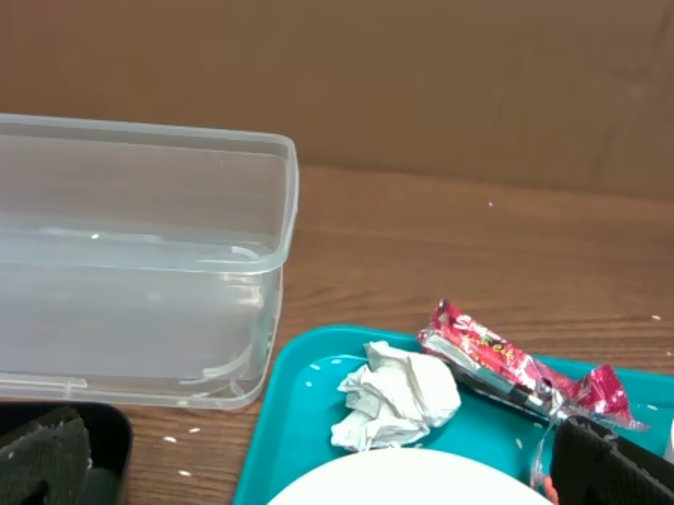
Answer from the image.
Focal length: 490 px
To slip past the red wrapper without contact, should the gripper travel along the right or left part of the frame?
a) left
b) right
a
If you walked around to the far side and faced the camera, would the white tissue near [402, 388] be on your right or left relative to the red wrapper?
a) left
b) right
b
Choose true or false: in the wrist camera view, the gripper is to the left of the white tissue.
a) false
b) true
b
